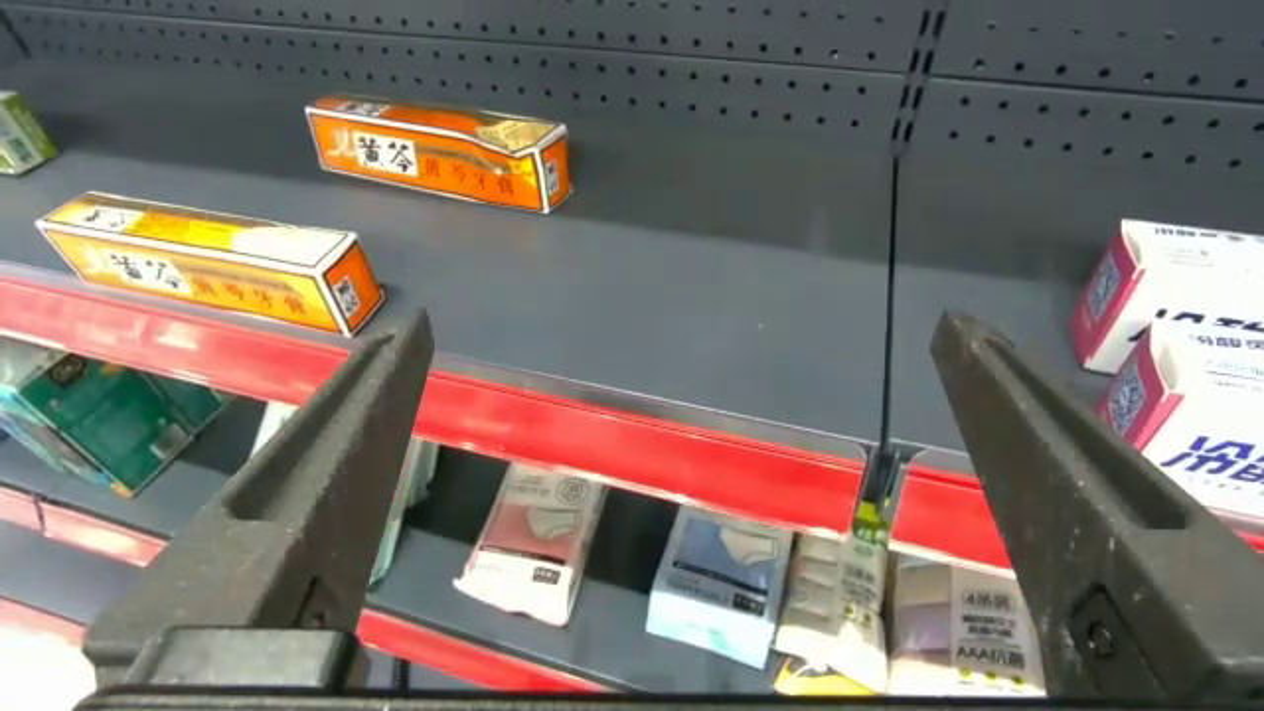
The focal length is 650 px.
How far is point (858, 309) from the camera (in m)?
0.341
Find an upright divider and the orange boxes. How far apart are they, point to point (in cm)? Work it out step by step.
Upright divider: pixel (893, 257), depth ≈ 37.4 cm
Orange boxes: pixel (208, 257), depth ≈ 32.2 cm
Offset in the image plane ≈ 36.6 cm
Depth offset = 37.4 - 32.2 = 5.2 cm
Total distance = √(offset in the image plane² + depth offset²) = √(36.6² + 5.2²) = 37.0 cm
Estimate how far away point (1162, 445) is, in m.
0.239
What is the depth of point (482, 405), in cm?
31.2
